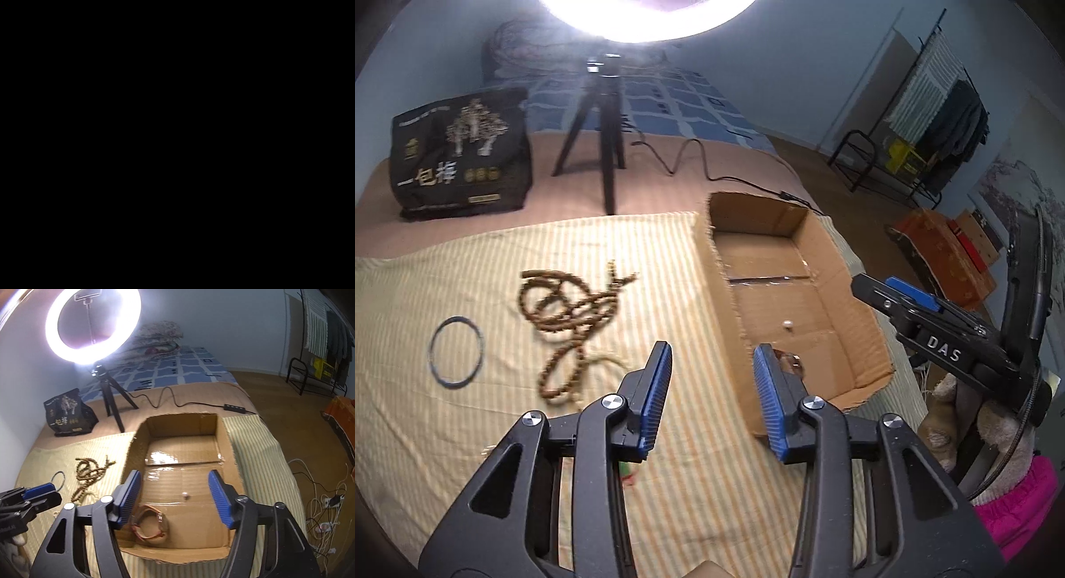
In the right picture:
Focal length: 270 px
Input: What distance is there between point (666,352) and point (491,373) in inches?
Output: approx. 7.4 inches
Input: What is the direct line distance between point (641,77) and point (617,446) in inches?
Output: approx. 45.6 inches
Input: So how far away from us is point (739,380) in this picture in inches?
Output: approx. 9.2 inches
Input: What's farther from the viewpoint: point (908,408) or point (641,77)?
Output: point (641,77)
Input: Does point (617,446) or point (491,373) sit farther from the camera?
Output: point (491,373)
